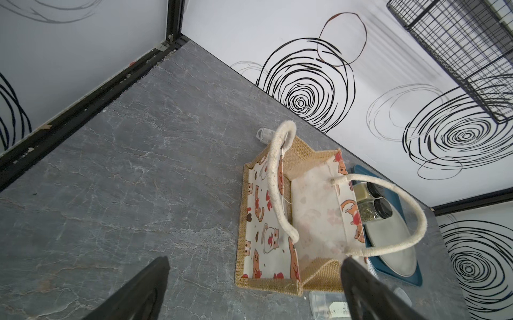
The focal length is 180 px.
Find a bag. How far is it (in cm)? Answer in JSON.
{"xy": [296, 215], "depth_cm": 38.2}
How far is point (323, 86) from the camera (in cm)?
55.8
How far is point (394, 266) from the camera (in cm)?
46.5
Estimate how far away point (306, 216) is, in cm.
36.6
